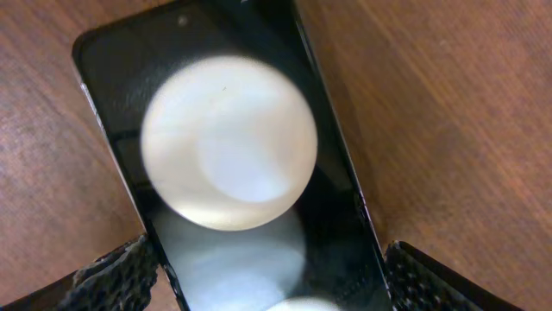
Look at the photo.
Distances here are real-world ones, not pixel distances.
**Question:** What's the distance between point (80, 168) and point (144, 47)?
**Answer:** 4.9 centimeters

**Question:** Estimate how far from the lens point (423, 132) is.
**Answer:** 10.2 centimeters

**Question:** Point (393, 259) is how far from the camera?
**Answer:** 9.6 centimeters

